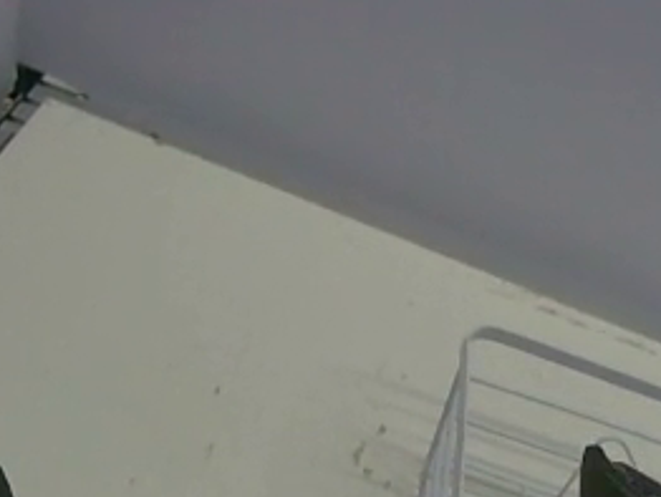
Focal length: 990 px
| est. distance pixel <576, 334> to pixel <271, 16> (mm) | 332 |
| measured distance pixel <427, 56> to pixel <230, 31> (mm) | 145 |
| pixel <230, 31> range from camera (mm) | 747 |
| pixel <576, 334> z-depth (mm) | 767 |
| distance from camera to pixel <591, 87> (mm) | 716 |
